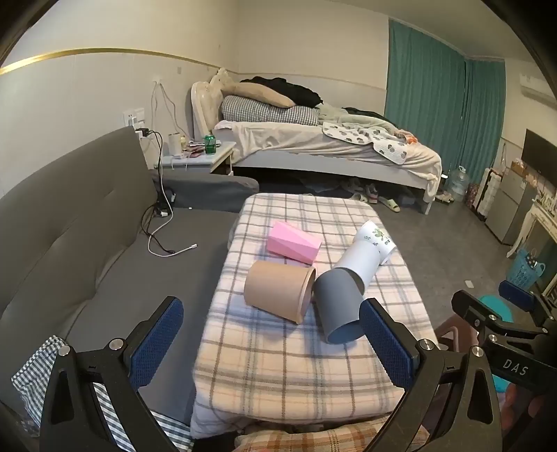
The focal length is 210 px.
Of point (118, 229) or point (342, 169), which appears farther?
point (342, 169)

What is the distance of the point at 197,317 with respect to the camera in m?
0.537

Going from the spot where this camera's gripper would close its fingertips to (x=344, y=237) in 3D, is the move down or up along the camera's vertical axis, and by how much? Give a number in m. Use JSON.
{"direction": "up", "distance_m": 0.035}

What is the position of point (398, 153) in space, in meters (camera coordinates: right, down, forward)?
(1.006, -0.666, 1.375)

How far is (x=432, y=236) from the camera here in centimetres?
137.4

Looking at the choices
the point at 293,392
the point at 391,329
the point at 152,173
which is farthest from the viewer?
the point at 152,173

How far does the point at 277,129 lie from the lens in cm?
146.8

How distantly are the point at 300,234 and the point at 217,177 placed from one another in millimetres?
688

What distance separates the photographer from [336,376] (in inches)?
9.49

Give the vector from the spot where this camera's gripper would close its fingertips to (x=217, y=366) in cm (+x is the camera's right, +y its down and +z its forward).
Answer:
(-7.3, 14.2, 12.1)

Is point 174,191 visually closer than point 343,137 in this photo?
Yes

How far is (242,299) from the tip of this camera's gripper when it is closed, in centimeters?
23.4

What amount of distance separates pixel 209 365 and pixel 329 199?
57.3 cm

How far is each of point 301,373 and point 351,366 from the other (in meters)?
0.073

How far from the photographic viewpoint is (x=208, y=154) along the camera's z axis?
115.3 cm

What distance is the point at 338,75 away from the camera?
2.170 meters

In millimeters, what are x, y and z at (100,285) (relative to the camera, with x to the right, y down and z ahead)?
(-606, 168, 574)

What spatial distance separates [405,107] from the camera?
2.297 m

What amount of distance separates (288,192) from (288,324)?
159.9 centimetres

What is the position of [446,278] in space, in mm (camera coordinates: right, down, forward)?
(1144, 260, 1021)

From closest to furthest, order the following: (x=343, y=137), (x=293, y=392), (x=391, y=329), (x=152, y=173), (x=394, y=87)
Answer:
1. (x=391, y=329)
2. (x=293, y=392)
3. (x=152, y=173)
4. (x=343, y=137)
5. (x=394, y=87)

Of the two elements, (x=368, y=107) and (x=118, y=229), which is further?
(x=368, y=107)

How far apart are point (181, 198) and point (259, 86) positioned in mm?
1304

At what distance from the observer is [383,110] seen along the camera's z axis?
236.9 centimetres

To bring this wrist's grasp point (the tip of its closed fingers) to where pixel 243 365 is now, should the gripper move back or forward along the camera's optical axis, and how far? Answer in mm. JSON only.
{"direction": "forward", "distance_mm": 125}

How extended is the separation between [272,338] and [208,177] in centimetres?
84.1

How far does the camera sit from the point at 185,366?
42.1 centimetres
